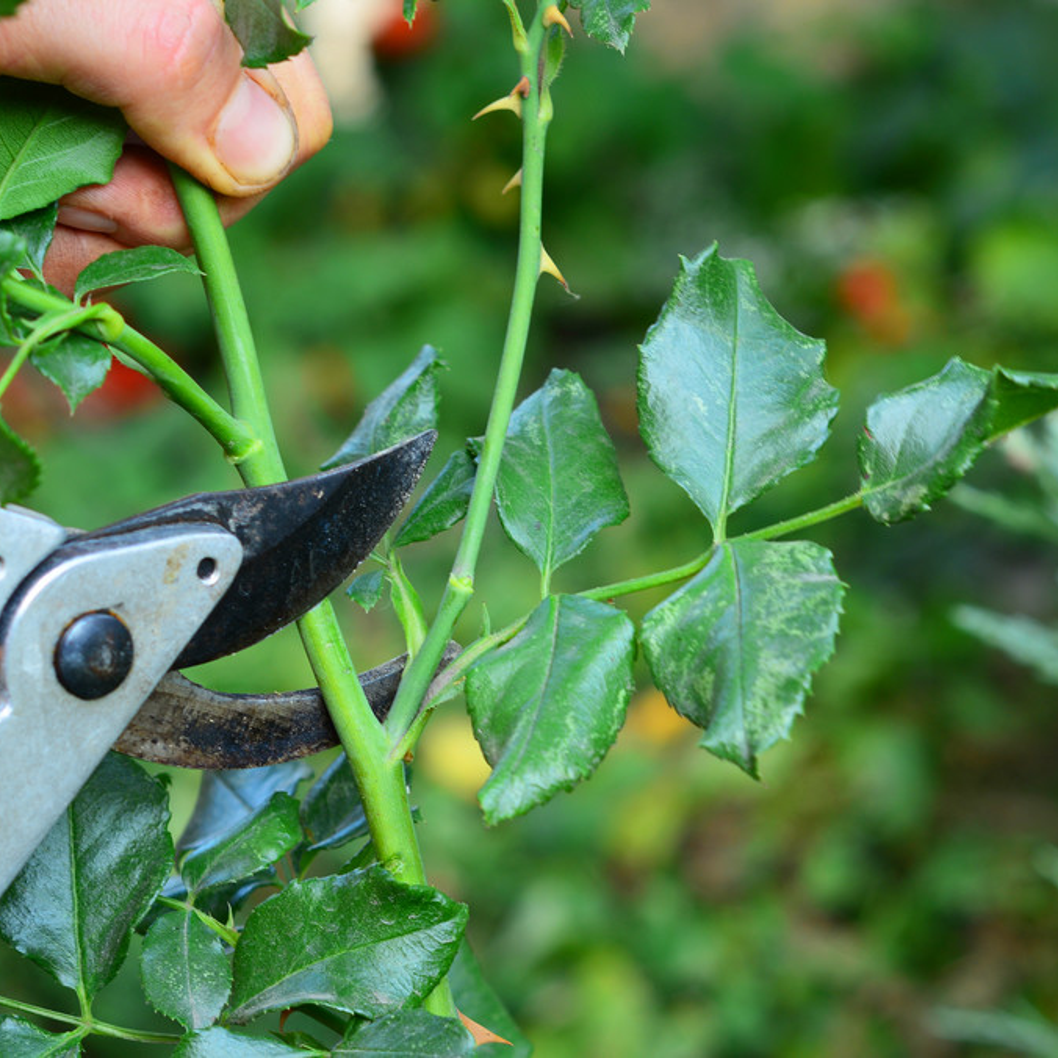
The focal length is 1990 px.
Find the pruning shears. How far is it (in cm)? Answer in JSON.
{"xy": [21, 637], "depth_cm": 32.1}
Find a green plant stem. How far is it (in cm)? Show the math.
Position in the image: (318, 620)
Opposite edges: (182, 177), (445, 1011)
Apparent size = √((445 − 182)² + (1011 − 177)²) = 874 px
Physical size ≈ 15.1 cm
Distance from the camera = focal length × physical size / apparent size = 1990 × 15.1 / 874 = 34.4 cm
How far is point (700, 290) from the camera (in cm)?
34.3
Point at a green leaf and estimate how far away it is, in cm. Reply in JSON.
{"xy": [977, 418], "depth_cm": 30.6}
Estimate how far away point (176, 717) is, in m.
0.35
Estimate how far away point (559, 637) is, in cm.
32.0
